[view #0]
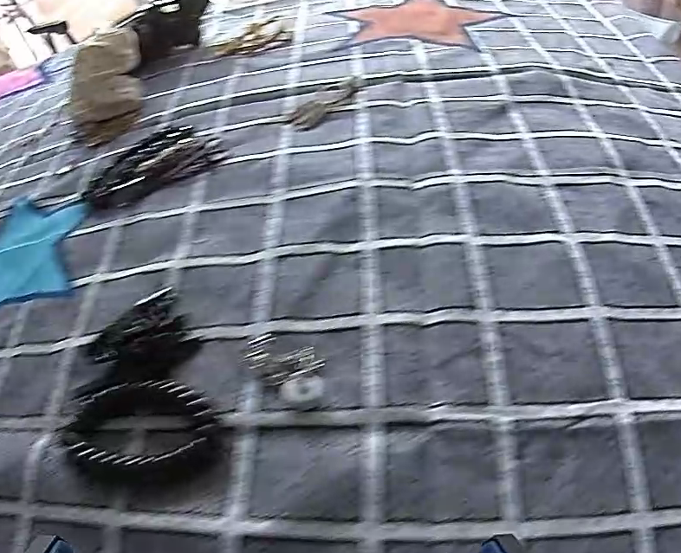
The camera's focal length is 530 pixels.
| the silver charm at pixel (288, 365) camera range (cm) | 18.7 |
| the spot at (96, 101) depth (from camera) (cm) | 34.8 |
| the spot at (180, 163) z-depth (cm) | 28.9 |
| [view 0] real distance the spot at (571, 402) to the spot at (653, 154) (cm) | 16.7 |
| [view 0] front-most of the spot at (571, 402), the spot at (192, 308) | spot at (571, 402) |
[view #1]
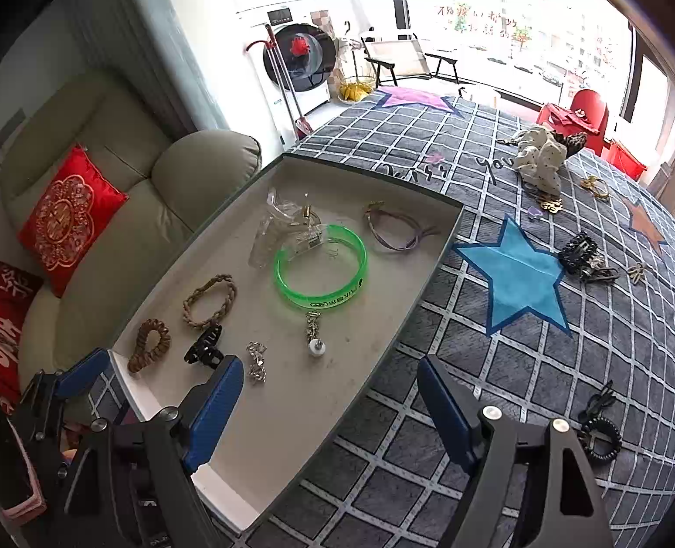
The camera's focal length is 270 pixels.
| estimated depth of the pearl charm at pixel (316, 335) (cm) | 19.3 |
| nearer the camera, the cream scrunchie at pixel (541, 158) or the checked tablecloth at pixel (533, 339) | checked tablecloth |
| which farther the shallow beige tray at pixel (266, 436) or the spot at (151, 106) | spot at (151, 106) |
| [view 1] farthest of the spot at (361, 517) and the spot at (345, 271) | spot at (345, 271) |
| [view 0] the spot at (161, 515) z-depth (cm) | 15.3 |
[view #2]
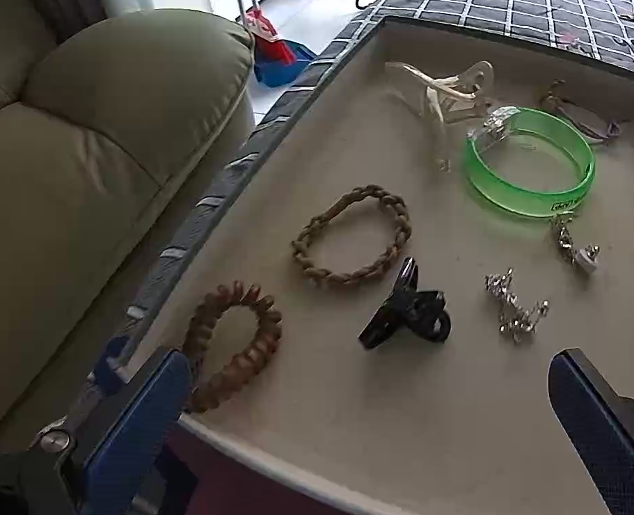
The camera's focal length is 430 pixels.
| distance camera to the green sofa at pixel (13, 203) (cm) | 41.2 |
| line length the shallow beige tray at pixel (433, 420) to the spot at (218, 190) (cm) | 17.5 |
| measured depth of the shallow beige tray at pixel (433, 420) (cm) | 15.4 |
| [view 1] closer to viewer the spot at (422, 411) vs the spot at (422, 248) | spot at (422, 411) |
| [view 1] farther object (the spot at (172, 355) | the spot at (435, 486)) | spot at (172, 355) |
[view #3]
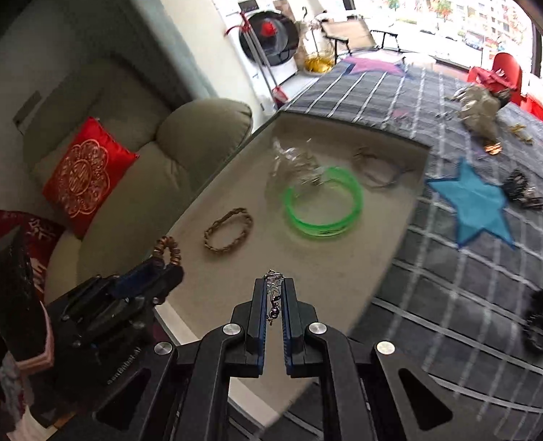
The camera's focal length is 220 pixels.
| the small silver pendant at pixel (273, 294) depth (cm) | 12.2 |
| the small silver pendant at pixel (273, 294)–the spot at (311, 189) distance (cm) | 14.2 |
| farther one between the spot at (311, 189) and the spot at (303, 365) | spot at (311, 189) |
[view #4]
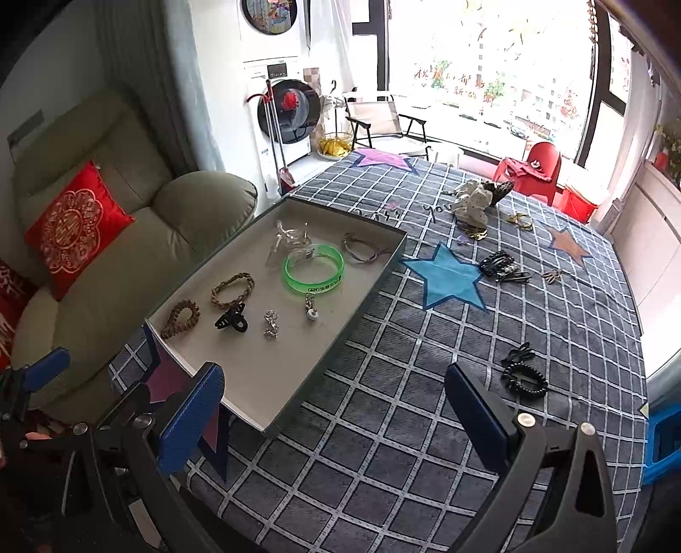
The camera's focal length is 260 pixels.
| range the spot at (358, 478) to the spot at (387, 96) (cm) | 215.3 |
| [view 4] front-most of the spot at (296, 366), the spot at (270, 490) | spot at (270, 490) |
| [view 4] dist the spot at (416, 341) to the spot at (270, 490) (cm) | 20.8 |
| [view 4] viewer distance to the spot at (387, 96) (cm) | 153.8 |
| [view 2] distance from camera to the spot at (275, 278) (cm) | 19.9 |
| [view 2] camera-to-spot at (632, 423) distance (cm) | 6.6 |
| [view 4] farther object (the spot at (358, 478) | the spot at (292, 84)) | spot at (292, 84) |
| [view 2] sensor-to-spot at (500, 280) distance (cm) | 17.6 |
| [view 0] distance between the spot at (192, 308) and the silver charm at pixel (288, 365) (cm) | 5.4 |
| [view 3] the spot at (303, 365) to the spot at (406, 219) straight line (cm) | 17.2 |
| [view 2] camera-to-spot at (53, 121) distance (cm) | 50.1 |
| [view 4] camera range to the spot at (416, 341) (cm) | 26.6 |
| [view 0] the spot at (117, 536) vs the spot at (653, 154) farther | spot at (653, 154) |
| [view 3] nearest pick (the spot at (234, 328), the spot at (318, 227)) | spot at (234, 328) |
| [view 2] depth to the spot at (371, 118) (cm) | 25.7 |
